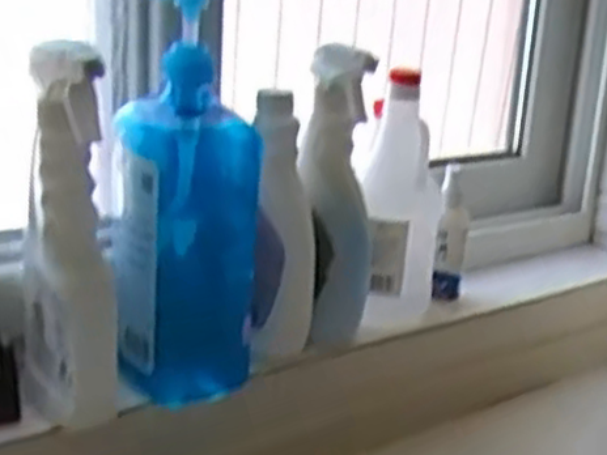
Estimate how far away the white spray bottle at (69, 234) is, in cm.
64.2
